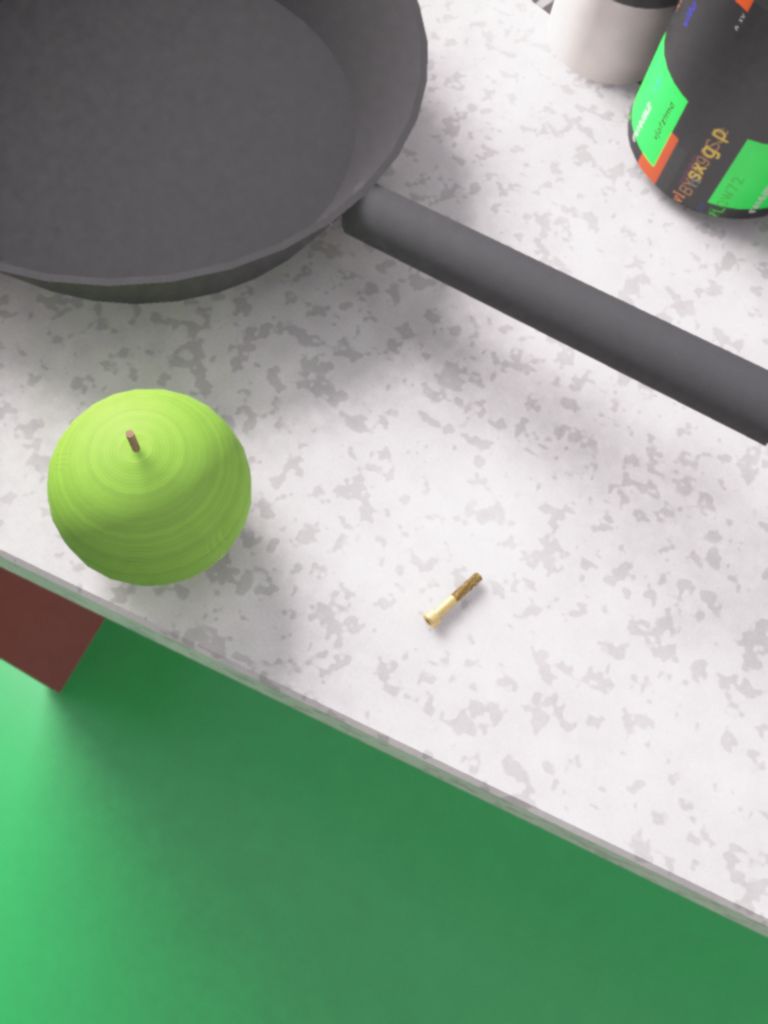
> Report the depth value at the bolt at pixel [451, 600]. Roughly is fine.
0.30 meters
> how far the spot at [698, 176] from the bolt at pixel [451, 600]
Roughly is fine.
0.21 meters
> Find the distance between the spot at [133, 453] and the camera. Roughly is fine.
0.25 meters
